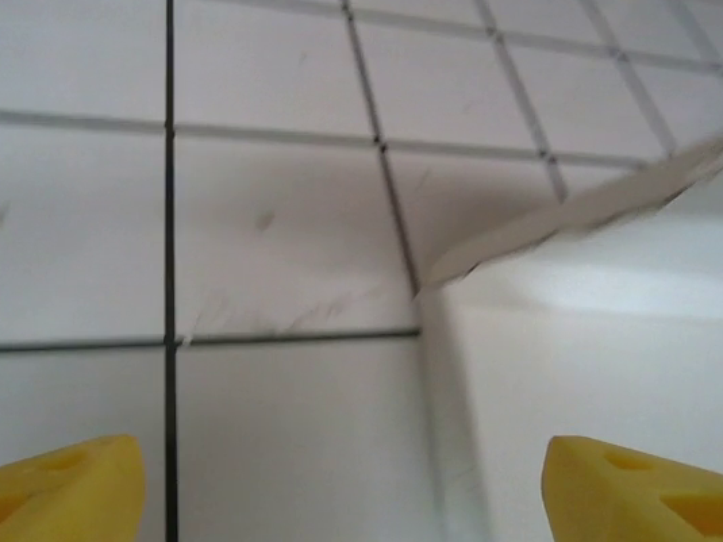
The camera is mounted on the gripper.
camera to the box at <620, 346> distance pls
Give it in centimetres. I'd say 24.8cm.
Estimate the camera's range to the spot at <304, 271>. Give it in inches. Around 8.5in.
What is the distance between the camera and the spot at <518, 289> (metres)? The camera is 0.239m from the spot at <518, 289>.
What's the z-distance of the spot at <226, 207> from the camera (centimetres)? The spot at <226, 207> sits about 21.9cm away.
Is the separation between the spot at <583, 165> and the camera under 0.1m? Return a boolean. false
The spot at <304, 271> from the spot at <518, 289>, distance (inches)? I get 3.8in.
